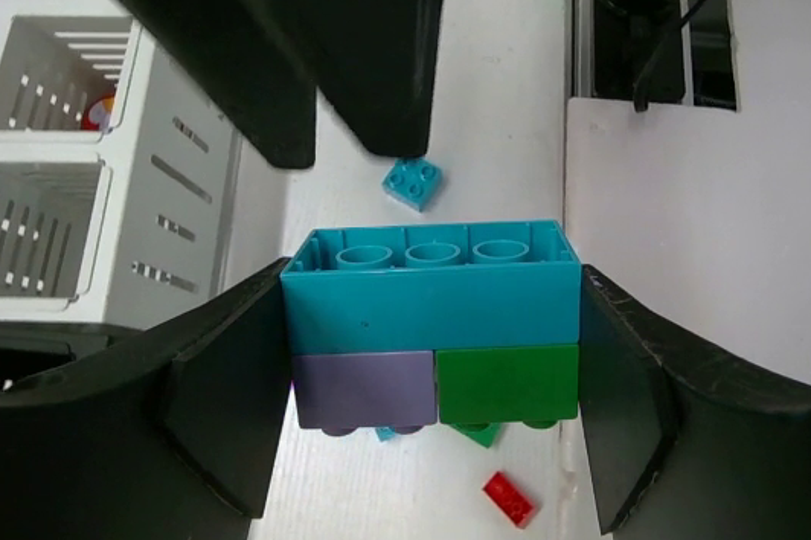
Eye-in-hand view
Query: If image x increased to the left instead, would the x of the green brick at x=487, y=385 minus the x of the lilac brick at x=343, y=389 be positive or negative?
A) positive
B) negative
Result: B
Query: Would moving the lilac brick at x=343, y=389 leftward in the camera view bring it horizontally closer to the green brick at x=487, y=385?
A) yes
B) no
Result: B
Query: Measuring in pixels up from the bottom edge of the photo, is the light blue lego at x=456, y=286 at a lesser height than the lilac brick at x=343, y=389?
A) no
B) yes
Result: A
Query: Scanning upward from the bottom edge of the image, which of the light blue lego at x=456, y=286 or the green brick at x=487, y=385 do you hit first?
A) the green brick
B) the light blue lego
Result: A
